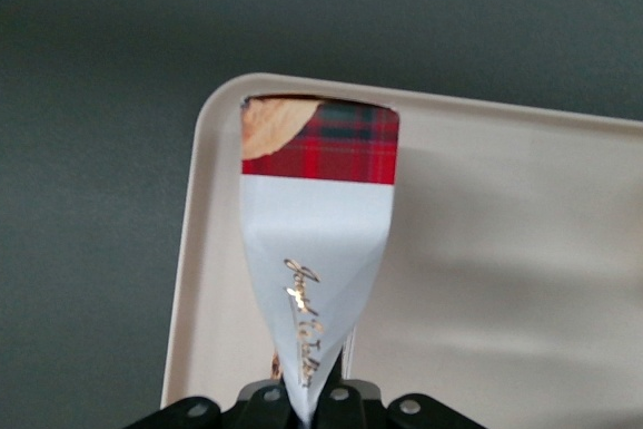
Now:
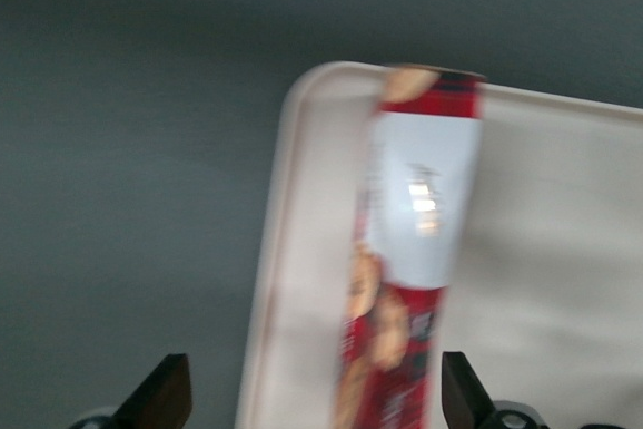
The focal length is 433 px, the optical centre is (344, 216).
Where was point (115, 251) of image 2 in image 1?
[1, 300]
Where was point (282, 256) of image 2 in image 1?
[197, 295]
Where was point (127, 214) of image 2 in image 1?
[16, 256]
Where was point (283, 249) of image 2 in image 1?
[198, 286]
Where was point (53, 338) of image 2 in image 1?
out of view
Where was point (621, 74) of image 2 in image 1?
[556, 77]
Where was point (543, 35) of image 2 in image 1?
[471, 39]
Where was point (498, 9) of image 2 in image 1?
[422, 14]
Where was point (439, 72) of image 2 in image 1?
moved
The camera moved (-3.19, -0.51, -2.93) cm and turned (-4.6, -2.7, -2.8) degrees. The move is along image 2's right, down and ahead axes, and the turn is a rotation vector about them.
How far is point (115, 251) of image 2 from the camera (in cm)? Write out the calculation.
Same point in image 1: (1, 300)
Lens distortion: small
Corrected for the turn = (1, 300) rotated by (4.6, 2.7, 2.8) degrees = (34, 247)
Parallax in x = 34 - 115 = -81 px
Pixels from centre = 34 - 344 = -310 px
Depth = (focal length * move right - pixels from centre * move ahead) / parallax = (433 * (-3.19) - (-310) * (-2.93)) / (-81) = (-1381.27 - 908.3) / (-81) = -2289.57 / (-81) = 28.3 cm
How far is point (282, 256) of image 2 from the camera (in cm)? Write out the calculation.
Same point in image 1: (197, 295)
Lens distortion: small
Corrected for the turn = (197, 295) rotated by (4.6, 2.7, 2.8) degrees = (218, 252)
Parallax in x = 218 - 282 = -64 px
Pixels from centre = 218 - 344 = -126 px
Depth = (focal length * move right - pixels from centre * move ahead) / parallax = (433 * (-3.19) - (-126) * (-2.93)) / (-64) = (-1381.27 - 369.18) / (-64) = -1750.45 / (-64) = 27.4 cm
